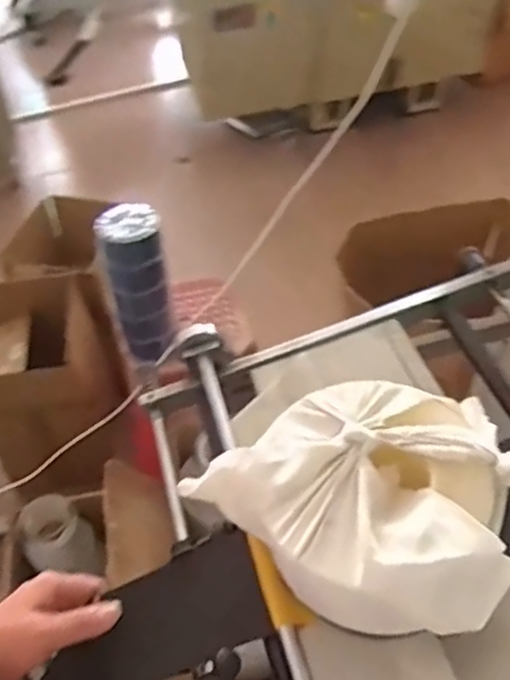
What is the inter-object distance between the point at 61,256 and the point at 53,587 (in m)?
1.35

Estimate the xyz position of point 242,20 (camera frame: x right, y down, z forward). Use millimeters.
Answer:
(-43, -1062, 2148)

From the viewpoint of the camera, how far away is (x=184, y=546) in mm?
539

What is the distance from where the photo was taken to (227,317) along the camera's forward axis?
4.764 ft

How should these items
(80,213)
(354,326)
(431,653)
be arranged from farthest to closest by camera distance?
(80,213) > (354,326) > (431,653)

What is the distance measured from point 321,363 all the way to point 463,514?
0.764 ft

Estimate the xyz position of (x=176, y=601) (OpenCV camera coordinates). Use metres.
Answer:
(-0.062, 0.203, 0.511)

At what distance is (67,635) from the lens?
508 millimetres

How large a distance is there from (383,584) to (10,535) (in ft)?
3.44

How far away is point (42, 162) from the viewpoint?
2.50 m

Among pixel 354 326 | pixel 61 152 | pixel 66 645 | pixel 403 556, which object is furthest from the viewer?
pixel 61 152

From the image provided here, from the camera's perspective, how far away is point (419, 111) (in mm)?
2576

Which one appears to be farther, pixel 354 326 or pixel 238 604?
pixel 354 326

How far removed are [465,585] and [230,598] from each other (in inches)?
6.80

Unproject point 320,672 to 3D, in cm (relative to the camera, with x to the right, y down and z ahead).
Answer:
(4.2, 21.9, 44.5)

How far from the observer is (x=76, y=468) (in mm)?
1602

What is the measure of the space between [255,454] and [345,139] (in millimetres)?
2097

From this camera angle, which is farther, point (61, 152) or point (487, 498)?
point (61, 152)

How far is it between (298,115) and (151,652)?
7.705 feet

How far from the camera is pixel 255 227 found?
262.3cm

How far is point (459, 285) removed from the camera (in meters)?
0.64

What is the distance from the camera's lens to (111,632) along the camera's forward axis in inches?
20.35

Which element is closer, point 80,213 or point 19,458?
point 19,458
